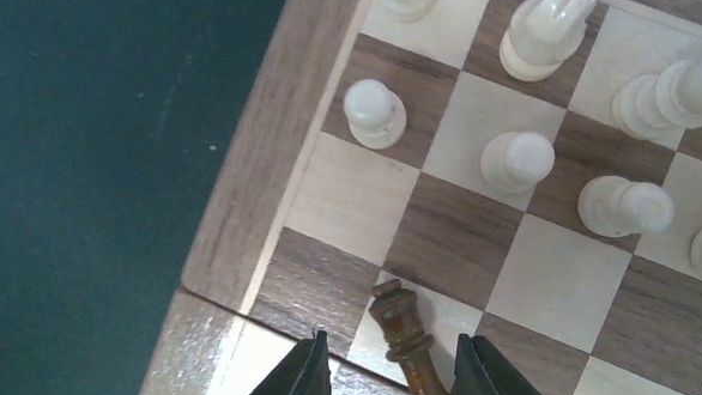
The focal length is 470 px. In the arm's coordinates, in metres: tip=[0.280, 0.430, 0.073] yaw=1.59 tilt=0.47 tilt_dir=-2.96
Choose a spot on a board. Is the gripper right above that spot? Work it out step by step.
Board: pixel (645, 352)
Spot straight below the gripper: (400, 324)
Gap right in the picture ≈ 0.066 m
Gap up in the picture ≈ -0.008 m
Picture right, in the arm's axes = (cos(yaw), sin(yaw)) = (cos(1.59), sin(1.59)) = (-0.019, 1.000)
Picture up, in the arm's axes = (-sin(yaw), cos(yaw)) = (-1.000, -0.019)
Move = gap right · picture right + gap up · picture up = 0.066 · (-0.019, 1.000) + (-0.008) · (-1.000, -0.019) = (0.007, 0.066) m
New position = tip + move = (0.280, 0.430) + (0.007, 0.066) = (0.287, 0.496) m
Length of the move = √(0.007² + 0.066²) = 0.066 m
Lined up (within 0.02 m)? 0.066 ≥ 0.02, so no
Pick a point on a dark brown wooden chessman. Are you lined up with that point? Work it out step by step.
Dark brown wooden chessman: pixel (395, 311)
Spot straight below the gripper: (400, 324)
Gap right in the picture ≈ -0.001 m
Gap up in the picture ≈ 0.003 m
Picture right, in the arm's axes = (cos(yaw), sin(yaw)) = (cos(1.59), sin(1.59)) = (-0.019, 1.000)
Picture up, in the arm's axes = (-sin(yaw), cos(yaw)) = (-1.000, -0.019)
Move = gap right · picture right + gap up · picture up = -0.001 · (-0.019, 1.000) + 0.003 · (-1.000, -0.019) = (-0.003, -0.001) m
New position = tip + move = (0.280, 0.430) + (-0.003, -0.001) = (0.277, 0.429) m
Length of the move = √((-0.003)² + (-0.001)²) = 0.003 m
Lined up (within 0.02 m)? 0.003 < 0.02, so yes
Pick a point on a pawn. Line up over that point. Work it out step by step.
Pawn: pixel (616, 206)
Spot straight below the gripper: (400, 324)
Gap right in the picture ≈ 0.050 m
Gap up in the picture ≈ 0.031 m
Picture right, in the arm's axes = (cos(yaw), sin(yaw)) = (cos(1.59), sin(1.59)) = (-0.019, 1.000)
Picture up, in the arm's axes = (-sin(yaw), cos(yaw)) = (-1.000, -0.019)
Move = gap right · picture right + gap up · picture up = 0.050 · (-0.019, 1.000) + 0.031 · (-1.000, -0.019) = (-0.032, 0.049) m
New position = tip + move = (0.280, 0.430) + (-0.032, 0.049) = (0.248, 0.479) m
Length of the move = √((-0.032)² + 0.049²) = 0.059 m
Lined up before moving (within 0.02 m)? 0.059 ≥ 0.02, so no
